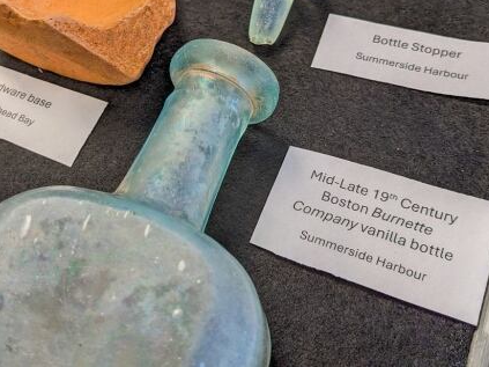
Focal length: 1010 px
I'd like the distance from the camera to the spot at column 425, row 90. The depth of the spot at column 425, row 90 is 29.1cm.
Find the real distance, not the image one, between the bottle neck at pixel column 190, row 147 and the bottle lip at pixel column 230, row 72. Measured in 3D, the distance from the bottle neck at pixel column 190, row 147 to the bottle lip at pixel column 230, row 72 is 2.6cm.
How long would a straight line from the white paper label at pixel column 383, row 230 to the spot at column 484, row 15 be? Straight-line distance, the white paper label at pixel column 383, row 230 to the spot at column 484, row 15: 7.7cm.
